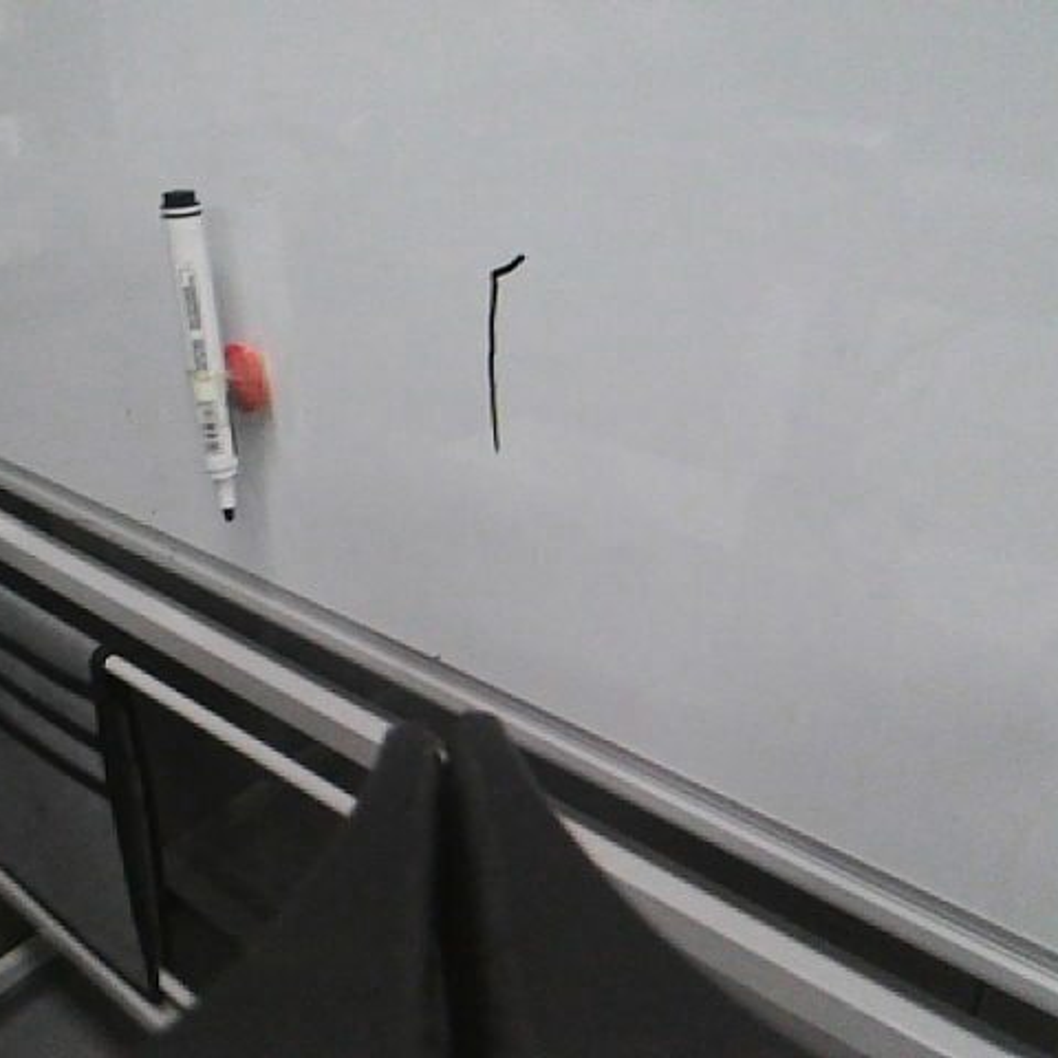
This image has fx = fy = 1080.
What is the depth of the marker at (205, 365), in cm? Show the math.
Actual span ~ 14.2 cm
Endpoints: (178, 189), (229, 518)
Span in the image = sqrt((229 - 178)**2 + (518 - 189)**2) = 333 px
Distance from the camera = focal length * actual span / span in the image = 1080 * 14.2 / 333 = 46.1 cm
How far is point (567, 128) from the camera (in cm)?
31.1
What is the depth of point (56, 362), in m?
0.55
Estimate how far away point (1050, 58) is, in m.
0.23
